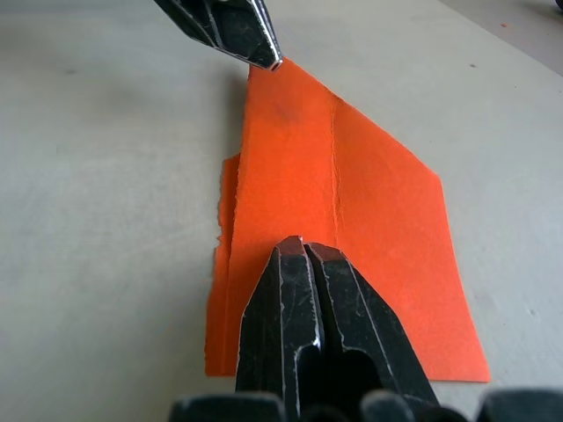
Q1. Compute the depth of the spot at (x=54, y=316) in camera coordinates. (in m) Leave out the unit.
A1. 0.095

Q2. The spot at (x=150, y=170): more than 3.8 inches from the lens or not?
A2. yes

